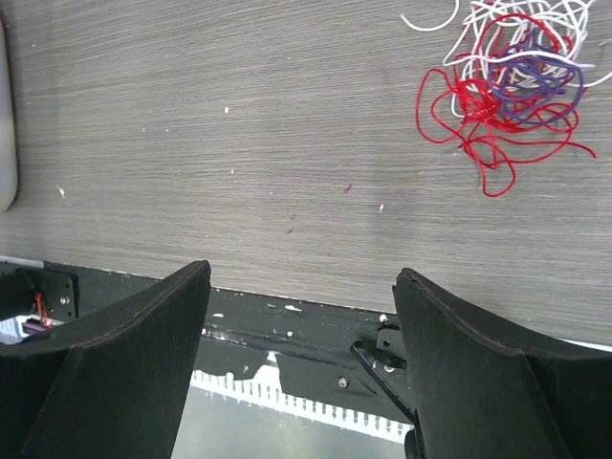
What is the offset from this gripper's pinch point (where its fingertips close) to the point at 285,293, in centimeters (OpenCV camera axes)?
(-2.0, 4.8, 23.6)

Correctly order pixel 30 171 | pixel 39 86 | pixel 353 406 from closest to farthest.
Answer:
pixel 353 406
pixel 39 86
pixel 30 171

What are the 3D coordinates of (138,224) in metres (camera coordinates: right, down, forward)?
(-0.204, -0.006, 0.449)

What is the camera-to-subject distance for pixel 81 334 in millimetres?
78

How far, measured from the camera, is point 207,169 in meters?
0.40

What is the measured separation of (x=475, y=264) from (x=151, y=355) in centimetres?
28.1

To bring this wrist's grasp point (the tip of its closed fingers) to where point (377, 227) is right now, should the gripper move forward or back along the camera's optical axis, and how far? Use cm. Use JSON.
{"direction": "forward", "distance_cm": 19.0}

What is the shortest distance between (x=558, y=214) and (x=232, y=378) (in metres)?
0.36

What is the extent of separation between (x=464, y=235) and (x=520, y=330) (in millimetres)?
243

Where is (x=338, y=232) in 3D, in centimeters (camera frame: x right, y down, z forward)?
(3.0, 0.3, 35.4)

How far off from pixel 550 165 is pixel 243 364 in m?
0.35

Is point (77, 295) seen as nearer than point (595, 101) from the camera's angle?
No

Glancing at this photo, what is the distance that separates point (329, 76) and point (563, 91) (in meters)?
0.18

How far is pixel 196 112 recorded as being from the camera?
0.40 meters

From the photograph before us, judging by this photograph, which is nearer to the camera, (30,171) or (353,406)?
(353,406)

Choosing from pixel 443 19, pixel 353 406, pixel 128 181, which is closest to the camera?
pixel 443 19

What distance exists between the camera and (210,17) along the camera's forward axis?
14.65 inches

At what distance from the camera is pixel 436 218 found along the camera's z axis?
0.32 metres

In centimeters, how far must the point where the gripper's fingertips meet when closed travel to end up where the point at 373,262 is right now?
20.6

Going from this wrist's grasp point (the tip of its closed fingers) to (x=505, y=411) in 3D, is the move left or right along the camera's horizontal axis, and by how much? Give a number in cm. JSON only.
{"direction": "right", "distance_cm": 3.9}

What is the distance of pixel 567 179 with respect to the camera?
0.28 metres

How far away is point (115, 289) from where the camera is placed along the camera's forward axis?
479mm

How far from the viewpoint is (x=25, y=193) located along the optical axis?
52.2 centimetres

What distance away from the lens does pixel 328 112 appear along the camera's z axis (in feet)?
1.12

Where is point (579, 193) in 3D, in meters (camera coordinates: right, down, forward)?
(0.204, -0.027, 0.277)

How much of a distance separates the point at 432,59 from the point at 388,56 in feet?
0.12

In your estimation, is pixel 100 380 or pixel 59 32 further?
pixel 59 32
